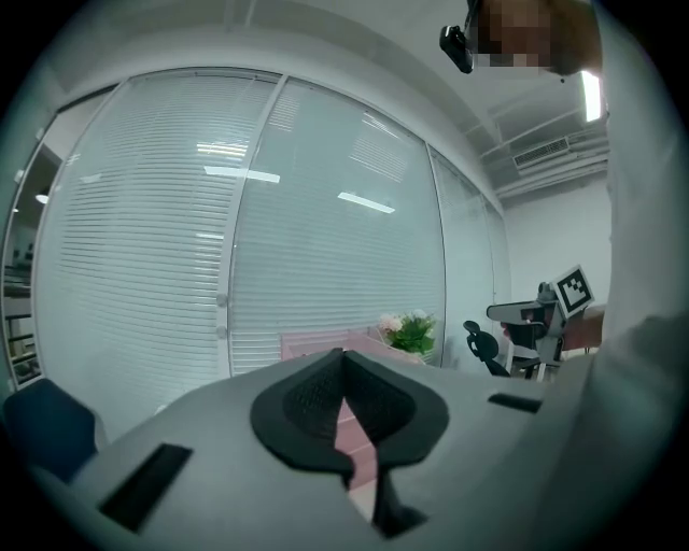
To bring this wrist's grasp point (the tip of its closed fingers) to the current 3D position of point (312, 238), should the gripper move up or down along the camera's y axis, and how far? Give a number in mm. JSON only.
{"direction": "up", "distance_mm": 180}

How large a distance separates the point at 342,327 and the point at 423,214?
0.785 meters

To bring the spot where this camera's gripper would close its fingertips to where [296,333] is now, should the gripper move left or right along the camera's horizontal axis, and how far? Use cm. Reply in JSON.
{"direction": "left", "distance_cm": 15.7}

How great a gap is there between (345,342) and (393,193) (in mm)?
745

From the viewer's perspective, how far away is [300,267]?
53.2cm

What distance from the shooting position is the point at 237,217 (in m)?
0.447

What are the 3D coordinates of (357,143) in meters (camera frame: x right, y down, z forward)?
(0.070, -0.677, 0.706)

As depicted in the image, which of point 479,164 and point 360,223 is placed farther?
point 479,164

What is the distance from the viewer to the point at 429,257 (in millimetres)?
855

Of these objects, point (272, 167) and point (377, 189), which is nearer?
point (272, 167)

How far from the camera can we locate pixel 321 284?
55.9 cm

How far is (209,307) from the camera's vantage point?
39.5cm

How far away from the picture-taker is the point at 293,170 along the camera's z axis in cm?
54.5

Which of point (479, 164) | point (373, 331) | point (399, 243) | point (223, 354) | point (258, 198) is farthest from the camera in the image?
point (479, 164)

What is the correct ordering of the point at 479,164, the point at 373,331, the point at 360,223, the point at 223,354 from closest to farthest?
the point at 223,354 → the point at 373,331 → the point at 360,223 → the point at 479,164

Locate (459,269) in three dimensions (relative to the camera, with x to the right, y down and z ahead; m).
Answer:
(0.830, -0.034, 1.034)

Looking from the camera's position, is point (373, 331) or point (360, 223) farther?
point (360, 223)

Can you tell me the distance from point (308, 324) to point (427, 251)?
0.742 m

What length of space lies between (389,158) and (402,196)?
24.7cm

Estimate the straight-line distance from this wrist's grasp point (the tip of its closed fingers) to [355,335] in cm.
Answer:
41.5

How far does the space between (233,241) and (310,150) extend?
1.618 ft

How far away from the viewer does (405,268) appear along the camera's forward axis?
754mm

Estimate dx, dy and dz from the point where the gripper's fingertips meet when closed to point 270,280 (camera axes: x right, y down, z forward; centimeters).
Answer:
(-23.9, -3.4, 37.4)

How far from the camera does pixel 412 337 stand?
20.79 inches

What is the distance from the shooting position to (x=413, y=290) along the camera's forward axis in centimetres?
77.0

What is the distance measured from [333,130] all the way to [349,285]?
0.758 m

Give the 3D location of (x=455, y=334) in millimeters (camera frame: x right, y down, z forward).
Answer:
(777, 419, 965)
